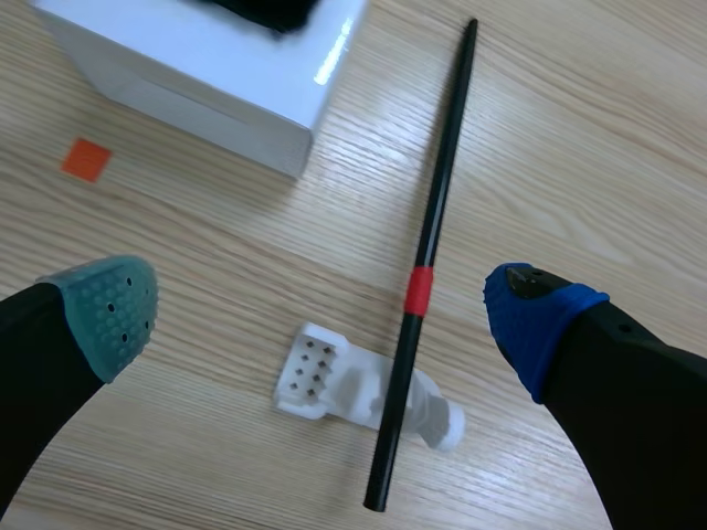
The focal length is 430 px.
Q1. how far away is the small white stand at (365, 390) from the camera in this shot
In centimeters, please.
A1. about 23.4 centimeters

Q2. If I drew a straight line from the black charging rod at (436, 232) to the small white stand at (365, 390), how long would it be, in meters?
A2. about 0.097 meters

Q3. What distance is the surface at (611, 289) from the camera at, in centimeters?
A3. about 29.5 centimeters

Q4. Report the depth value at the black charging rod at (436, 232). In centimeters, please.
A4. about 24.8 centimeters

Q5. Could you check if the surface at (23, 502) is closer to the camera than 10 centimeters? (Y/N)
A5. N

